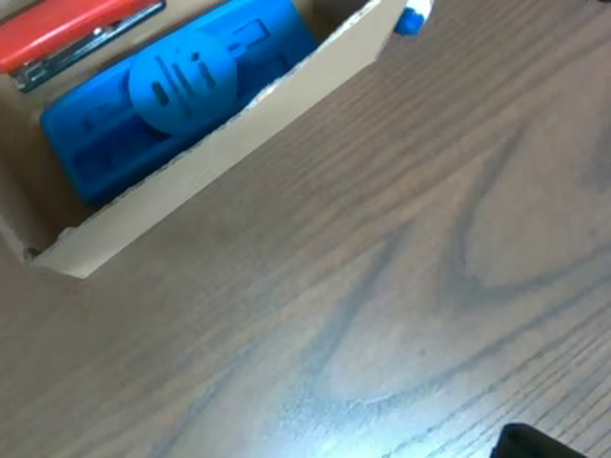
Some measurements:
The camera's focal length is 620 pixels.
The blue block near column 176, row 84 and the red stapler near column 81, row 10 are 6 cm apart.
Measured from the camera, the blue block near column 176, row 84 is 30 cm away.
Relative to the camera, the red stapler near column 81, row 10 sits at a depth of 29 cm.
